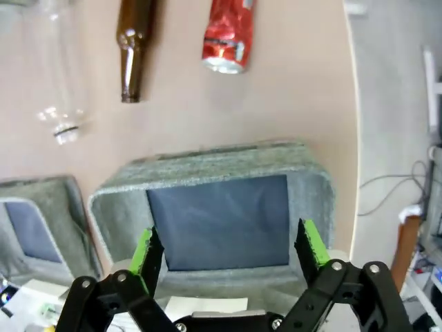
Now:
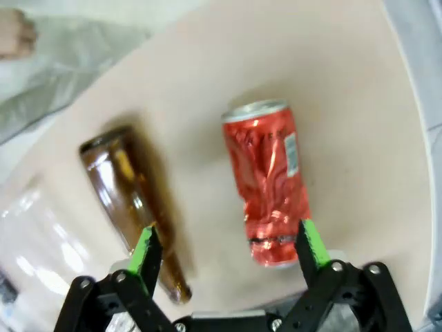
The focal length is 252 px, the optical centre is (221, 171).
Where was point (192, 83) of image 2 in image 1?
out of view
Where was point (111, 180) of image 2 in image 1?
out of view
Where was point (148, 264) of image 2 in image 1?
on the gripper
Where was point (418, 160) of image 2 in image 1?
[344, 65]
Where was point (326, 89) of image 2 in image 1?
out of view
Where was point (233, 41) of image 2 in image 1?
out of view
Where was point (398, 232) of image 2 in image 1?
[322, 121]
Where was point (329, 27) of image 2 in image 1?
out of view
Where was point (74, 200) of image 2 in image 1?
[95, 17]
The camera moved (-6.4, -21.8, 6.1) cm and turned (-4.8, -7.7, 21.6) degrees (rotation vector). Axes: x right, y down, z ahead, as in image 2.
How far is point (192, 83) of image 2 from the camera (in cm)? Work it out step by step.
In image 1: out of view, so can't triangulate
Depth ≈ 19.9 cm
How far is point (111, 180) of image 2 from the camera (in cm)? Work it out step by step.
In image 1: out of view, so can't triangulate
Depth ≈ 18.5 cm
